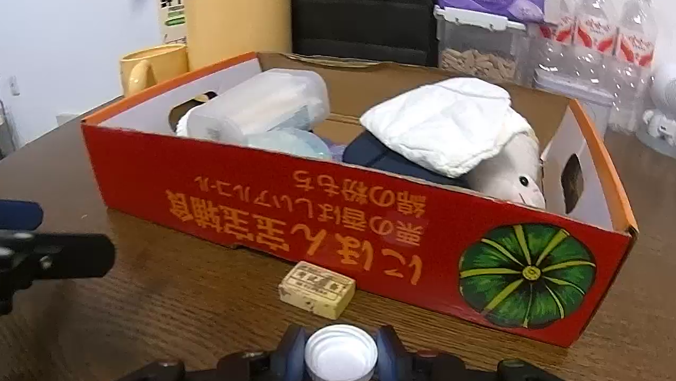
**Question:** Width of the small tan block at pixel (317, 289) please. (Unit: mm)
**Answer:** 23 millimetres

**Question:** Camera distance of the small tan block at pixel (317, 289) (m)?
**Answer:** 0.187 metres

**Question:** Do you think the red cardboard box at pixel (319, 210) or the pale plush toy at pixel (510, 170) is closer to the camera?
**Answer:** The red cardboard box

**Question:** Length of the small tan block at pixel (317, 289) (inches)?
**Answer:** 1.4 inches

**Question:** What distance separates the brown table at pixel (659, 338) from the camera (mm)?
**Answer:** 168 millimetres

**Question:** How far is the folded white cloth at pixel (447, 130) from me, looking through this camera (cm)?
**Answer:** 19.3 centimetres

